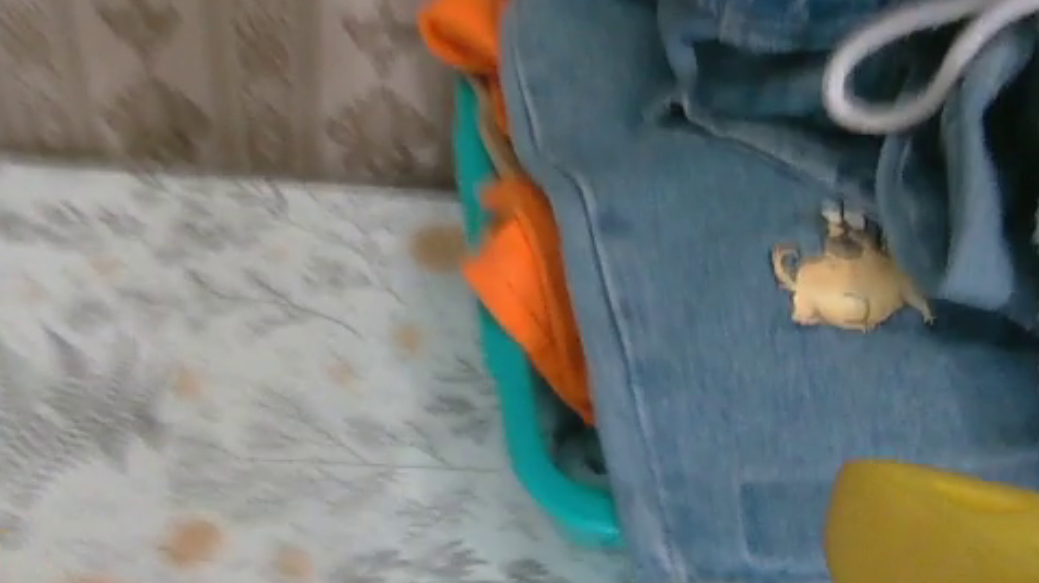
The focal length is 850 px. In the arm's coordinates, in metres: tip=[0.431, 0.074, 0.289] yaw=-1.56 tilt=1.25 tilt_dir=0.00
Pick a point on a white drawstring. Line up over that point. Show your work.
White drawstring: pixel (870, 115)
Spot straight below the gripper: below the image
Offset right in the image ~ 0.159 m
Offset up in the image ~ 0.172 m
Image right, in the arm's axes = (cos(yaw), sin(yaw)) = (cos(-1.56), sin(-1.56)) = (0.011, -1.000)
Image up, in the arm's axes = (-sin(yaw), cos(yaw)) = (1.000, 0.011)
Move = offset right * image right + offset up * image up = 0.159 * (0.011, -1.000) + 0.172 * (1.000, 0.011) = (0.174, -0.157) m
New position = tip + move = (0.431, 0.074) + (0.174, -0.157) = (0.605, -0.083) m
Distance to move = sqrt(0.174**2 + (-0.157)**2) = 0.234 m
Lined up before moving (within 0.02 m)? 0.234 >= 0.02, so no
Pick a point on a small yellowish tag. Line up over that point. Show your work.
Small yellowish tag: pixel (849, 284)
Spot straight below the gripper: below the image
Offset right in the image ~ 0.153 m
Offset up in the image ~ 0.134 m
Image right, in the arm's axes = (cos(yaw), sin(yaw)) = (cos(-1.56), sin(-1.56)) = (0.011, -1.000)
Image up, in the arm's axes = (-sin(yaw), cos(yaw)) = (1.000, 0.011)
Move = offset right * image right + offset up * image up = 0.153 * (0.011, -1.000) + 0.134 * (1.000, 0.011) = (0.136, -0.152) m
New position = tip + move = (0.431, 0.074) + (0.136, -0.152) = (0.567, -0.078) m
Distance to move = sqrt(0.136**2 + (-0.152)**2) = 0.204 m
Lined up before moving (within 0.02 m)? 0.204 >= 0.02, so no
